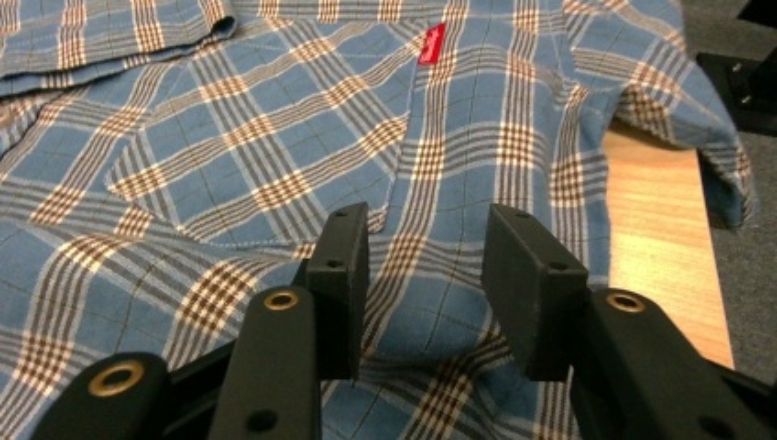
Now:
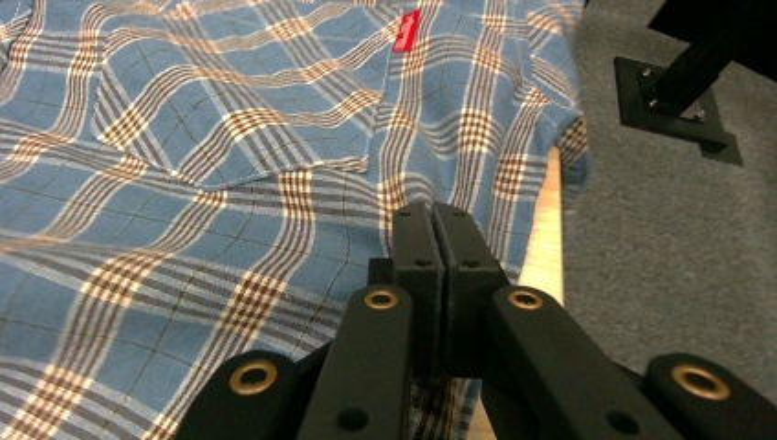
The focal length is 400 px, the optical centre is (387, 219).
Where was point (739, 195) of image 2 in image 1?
out of view
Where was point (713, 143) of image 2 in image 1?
out of view
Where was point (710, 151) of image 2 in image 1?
out of view
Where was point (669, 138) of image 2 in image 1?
[768, 137]
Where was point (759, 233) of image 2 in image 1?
out of view
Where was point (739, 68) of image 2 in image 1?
out of view
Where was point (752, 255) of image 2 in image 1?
out of view
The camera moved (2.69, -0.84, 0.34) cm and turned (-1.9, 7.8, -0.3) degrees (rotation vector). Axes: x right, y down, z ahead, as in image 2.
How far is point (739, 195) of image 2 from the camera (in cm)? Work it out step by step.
Same point in image 1: out of view, so can't triangulate
Estimated depth ~ 106.6 cm
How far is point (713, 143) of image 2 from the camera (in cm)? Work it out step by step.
Same point in image 1: out of view, so can't triangulate
Estimated depth ~ 114.7 cm
